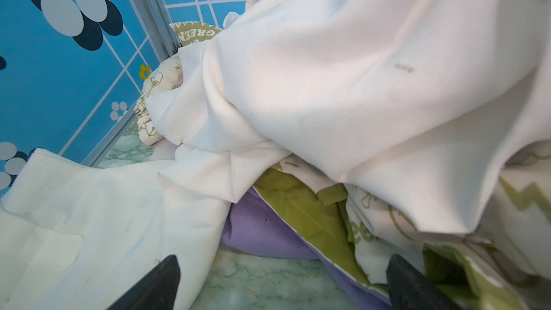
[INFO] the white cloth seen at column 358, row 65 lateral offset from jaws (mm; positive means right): 33
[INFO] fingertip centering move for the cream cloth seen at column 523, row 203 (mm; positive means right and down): (75, -45)
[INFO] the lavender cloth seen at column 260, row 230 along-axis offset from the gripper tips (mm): 49
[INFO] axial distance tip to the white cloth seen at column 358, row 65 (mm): 26
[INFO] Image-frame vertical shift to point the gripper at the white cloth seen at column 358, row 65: up
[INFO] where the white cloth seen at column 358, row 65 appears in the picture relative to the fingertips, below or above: above
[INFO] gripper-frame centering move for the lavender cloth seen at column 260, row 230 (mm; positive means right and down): (-10, 28)
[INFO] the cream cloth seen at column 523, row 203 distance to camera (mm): 64
